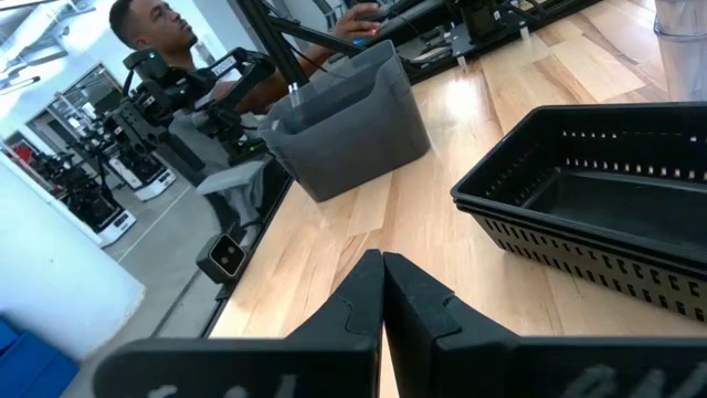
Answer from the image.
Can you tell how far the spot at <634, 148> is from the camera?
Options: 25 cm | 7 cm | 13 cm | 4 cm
25 cm
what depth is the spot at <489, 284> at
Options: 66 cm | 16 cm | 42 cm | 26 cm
26 cm
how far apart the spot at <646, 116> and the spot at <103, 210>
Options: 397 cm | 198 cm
397 cm
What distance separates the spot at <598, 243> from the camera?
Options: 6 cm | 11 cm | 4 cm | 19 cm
19 cm
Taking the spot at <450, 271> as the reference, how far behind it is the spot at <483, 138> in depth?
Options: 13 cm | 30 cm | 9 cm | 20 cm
13 cm
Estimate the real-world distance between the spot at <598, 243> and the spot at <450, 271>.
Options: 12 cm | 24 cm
12 cm
